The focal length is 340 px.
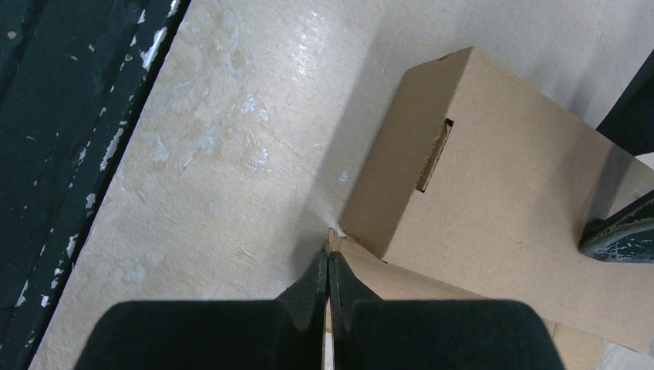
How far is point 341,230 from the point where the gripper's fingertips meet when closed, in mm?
30

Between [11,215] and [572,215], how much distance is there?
0.244 m

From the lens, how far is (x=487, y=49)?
0.188 meters

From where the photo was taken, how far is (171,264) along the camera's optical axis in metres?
0.156

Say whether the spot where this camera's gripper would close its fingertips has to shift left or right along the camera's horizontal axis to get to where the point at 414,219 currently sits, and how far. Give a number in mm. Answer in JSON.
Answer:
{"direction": "right", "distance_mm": 34}

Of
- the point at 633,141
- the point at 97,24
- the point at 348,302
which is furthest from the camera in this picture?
the point at 633,141

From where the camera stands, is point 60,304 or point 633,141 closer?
point 60,304

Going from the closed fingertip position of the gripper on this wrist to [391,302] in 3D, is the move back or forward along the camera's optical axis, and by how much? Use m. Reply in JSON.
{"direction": "back", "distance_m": 0.113}

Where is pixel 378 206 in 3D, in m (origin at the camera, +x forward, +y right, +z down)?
(0.147, 0.020, 0.008)

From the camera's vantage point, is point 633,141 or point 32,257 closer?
point 32,257

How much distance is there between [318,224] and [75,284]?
0.113 metres

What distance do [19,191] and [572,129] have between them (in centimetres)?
23.5

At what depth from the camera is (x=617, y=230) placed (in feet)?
0.460

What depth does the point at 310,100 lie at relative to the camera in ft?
0.537

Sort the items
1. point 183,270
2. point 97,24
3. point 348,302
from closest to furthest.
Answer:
point 348,302, point 97,24, point 183,270

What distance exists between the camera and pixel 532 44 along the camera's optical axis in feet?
0.645

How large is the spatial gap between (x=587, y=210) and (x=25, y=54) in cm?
25.0

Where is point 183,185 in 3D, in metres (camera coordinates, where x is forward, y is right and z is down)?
(0.153, -0.068, -0.002)

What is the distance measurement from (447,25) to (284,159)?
0.113 meters

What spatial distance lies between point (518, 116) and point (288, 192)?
4.27 inches

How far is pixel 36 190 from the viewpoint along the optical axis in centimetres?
13.4

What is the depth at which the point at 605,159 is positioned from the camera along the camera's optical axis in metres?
0.159

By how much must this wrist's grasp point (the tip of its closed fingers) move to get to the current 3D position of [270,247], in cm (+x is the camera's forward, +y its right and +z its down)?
(2.0, -3.0, 0.3)

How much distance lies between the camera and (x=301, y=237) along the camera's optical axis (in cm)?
17.3

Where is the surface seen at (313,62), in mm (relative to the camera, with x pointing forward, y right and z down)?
(161, -10, -62)

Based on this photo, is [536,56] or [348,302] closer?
[348,302]

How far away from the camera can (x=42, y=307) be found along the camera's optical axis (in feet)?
0.462
